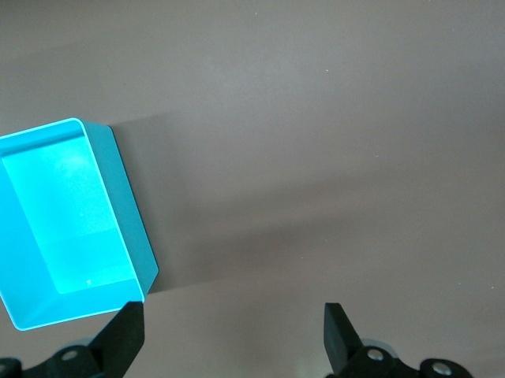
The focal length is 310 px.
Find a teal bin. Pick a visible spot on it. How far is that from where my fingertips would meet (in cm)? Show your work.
Where the fingertips would meet: pixel (235, 307), depth ≈ 16.4 cm
Teal bin: pixel (77, 257), depth ≈ 60.9 cm
Forward = object depth − fingertip depth = 60.9 − 16.4 = 44.5 cm
Right of the fingertips ≈ -34.5 cm
Down from the fingertips ≈ 6.9 cm
Total distance = √(forward² + right² + down²) = √(44.5² + (-34.5)² + 6.9²) = 56.7 cm
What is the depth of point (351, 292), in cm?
60.7
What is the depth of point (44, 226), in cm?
59.5
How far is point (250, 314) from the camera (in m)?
0.625
